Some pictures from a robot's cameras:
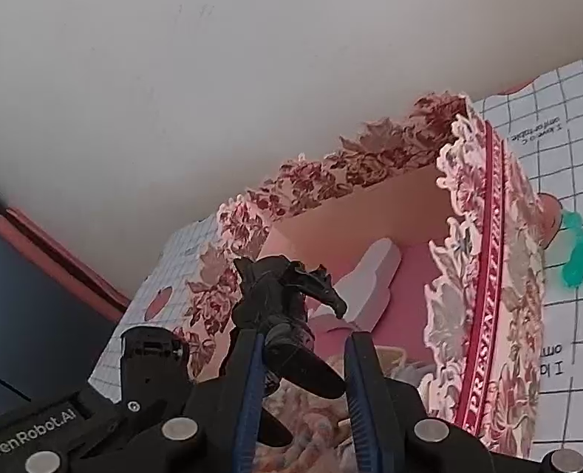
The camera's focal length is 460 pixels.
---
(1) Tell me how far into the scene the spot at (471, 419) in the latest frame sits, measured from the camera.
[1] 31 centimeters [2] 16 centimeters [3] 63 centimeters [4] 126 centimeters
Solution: 2
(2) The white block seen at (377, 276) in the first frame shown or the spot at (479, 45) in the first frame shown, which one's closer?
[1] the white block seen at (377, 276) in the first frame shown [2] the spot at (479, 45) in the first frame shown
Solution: 1
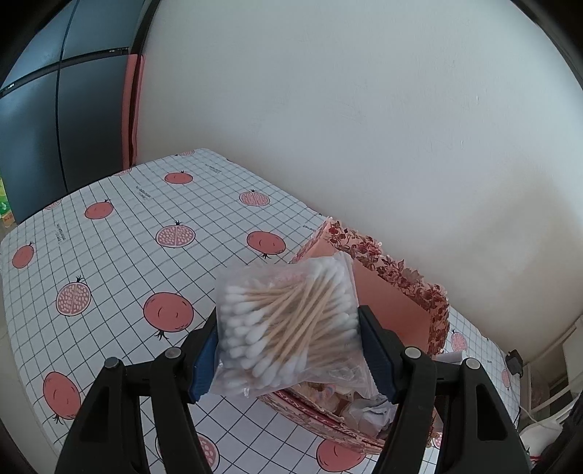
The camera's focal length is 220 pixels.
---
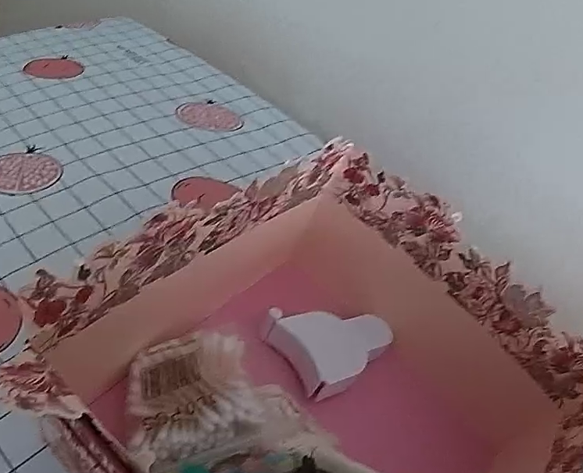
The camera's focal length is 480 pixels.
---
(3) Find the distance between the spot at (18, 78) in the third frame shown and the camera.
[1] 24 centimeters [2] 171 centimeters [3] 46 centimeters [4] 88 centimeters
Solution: 3
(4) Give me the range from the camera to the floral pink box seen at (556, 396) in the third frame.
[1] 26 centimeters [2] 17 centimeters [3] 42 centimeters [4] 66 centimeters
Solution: 1
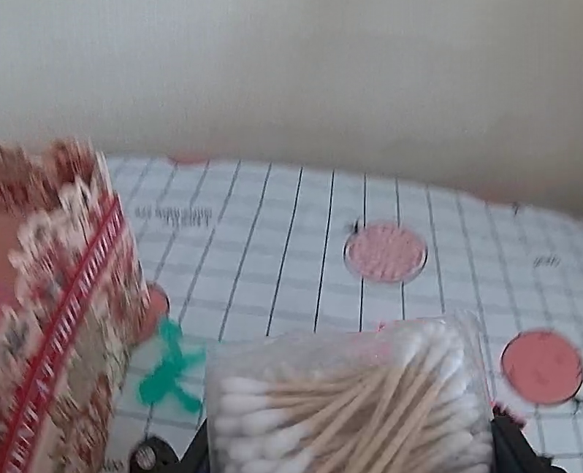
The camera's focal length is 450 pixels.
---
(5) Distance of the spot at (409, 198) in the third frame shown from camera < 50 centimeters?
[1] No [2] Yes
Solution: 2
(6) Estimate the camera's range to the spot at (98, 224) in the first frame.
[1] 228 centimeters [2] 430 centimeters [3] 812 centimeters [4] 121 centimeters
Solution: 4
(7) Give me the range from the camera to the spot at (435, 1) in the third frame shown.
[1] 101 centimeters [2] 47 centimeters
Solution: 2
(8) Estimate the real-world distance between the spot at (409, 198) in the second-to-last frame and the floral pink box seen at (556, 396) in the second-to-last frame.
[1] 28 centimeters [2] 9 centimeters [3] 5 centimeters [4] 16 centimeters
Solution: 4
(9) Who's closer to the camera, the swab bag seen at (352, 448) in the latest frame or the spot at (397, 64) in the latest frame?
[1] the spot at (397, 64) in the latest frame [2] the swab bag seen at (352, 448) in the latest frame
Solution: 2
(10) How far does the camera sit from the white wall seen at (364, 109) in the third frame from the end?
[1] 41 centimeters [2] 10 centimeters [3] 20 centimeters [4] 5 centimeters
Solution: 1
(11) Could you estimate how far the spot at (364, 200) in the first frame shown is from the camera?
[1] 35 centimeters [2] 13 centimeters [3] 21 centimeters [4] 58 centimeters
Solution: 1
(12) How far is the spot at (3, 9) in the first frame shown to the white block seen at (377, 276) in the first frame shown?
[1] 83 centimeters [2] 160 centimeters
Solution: 1
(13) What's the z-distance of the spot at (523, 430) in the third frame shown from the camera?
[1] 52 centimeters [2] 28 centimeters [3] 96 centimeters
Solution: 2
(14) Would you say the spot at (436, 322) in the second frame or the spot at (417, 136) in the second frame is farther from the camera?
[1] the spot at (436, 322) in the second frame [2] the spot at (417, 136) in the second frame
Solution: 2
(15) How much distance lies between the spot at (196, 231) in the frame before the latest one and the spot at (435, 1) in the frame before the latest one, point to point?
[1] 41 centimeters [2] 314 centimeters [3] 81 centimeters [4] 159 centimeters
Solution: 1
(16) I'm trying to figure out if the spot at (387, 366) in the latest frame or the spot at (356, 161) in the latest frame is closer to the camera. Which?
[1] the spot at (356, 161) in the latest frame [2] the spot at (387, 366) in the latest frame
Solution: 2
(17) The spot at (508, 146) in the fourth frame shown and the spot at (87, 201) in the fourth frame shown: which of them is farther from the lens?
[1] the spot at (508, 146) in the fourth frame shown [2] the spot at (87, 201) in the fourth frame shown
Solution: 1
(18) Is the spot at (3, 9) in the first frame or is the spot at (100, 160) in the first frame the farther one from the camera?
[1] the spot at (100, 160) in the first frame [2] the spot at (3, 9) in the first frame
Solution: 1
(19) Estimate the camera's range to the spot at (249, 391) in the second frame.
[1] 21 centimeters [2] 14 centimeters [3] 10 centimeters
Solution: 3
